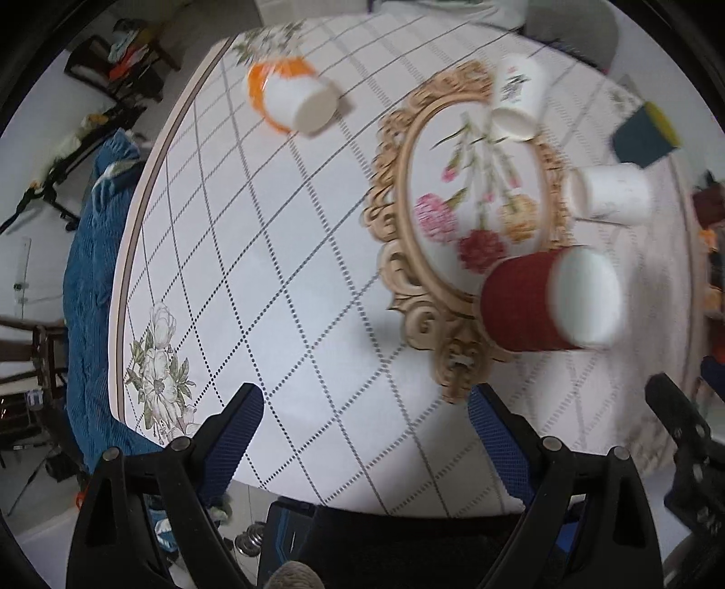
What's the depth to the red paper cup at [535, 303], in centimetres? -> 14.6 centimetres
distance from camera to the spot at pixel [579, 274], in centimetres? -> 11.9 centimetres
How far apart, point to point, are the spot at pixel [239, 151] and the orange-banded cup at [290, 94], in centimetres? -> 10.4 centimetres
